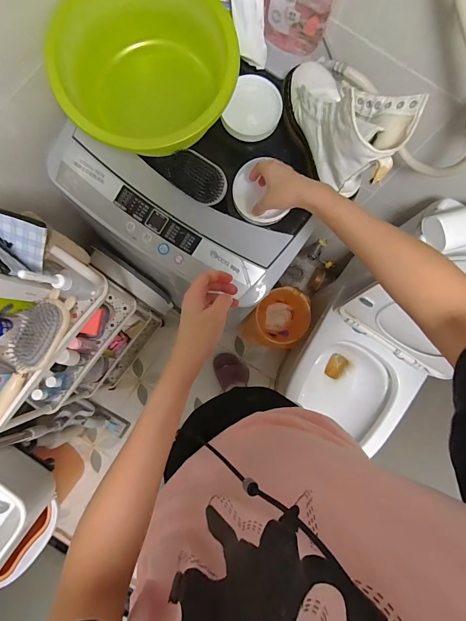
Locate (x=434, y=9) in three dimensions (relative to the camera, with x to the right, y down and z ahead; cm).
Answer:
(29.0, -43.2, 46.4)

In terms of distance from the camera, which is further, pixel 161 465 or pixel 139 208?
pixel 139 208

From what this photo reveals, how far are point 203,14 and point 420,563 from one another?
67.7cm

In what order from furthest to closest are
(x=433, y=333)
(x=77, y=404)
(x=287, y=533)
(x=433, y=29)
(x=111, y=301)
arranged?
(x=77, y=404)
(x=111, y=301)
(x=433, y=29)
(x=433, y=333)
(x=287, y=533)

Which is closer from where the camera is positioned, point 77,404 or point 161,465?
point 161,465

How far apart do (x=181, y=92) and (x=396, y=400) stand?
92.9cm

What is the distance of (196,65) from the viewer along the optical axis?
0.54 m

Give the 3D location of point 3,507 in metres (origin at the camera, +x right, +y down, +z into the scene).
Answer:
(-0.427, 0.367, 0.601)

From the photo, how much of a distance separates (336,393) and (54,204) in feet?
3.49

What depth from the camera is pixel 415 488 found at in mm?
234

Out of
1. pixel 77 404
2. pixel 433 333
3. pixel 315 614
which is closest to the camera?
pixel 315 614

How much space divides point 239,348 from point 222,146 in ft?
2.93

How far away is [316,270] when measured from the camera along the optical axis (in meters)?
1.33

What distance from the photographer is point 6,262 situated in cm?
42.4

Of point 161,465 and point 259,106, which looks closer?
point 161,465

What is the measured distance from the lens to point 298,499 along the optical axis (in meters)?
0.33

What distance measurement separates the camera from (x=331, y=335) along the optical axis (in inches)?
39.46

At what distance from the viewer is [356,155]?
415 millimetres

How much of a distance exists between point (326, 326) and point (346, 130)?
2.156 feet

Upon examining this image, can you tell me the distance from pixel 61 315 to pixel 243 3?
1.854 feet

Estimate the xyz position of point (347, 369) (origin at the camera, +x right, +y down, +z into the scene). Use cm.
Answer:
(41.2, 21.1, 116.6)

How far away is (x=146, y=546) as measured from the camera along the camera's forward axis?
412 millimetres

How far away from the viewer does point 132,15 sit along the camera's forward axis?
0.50 metres
